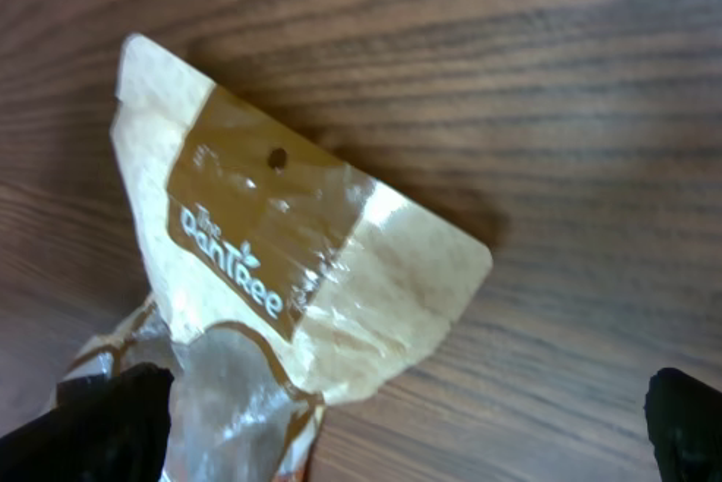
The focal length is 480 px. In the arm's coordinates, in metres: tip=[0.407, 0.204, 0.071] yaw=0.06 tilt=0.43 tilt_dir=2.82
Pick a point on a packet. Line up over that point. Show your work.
Packet: pixel (315, 279)
Spot straight below the gripper: (510, 263)
Error right in the picture ≈ -0.057 m
Error up in the picture ≈ -0.004 m
Picture right, in the arm's axes = (cos(yaw), sin(yaw)) = (cos(0.06), sin(0.06)) = (0.998, 0.060)
Picture up, in the arm's axes = (-sin(yaw), cos(yaw)) = (-0.060, 0.998)
Move = error right × picture right + error up × picture up = -0.057 × (0.998, 0.060) + (-0.004) × (-0.060, 0.998) = (-0.057, -0.007) m
New position = tip + move = (0.407, 0.204) + (-0.057, -0.007) = (0.350, 0.197) m
Length of the move = √((-0.057)² + (-0.007)²) = 0.057 m
Lined up before moving (within 0.02 m)? 0.057 ≥ 0.02, so no
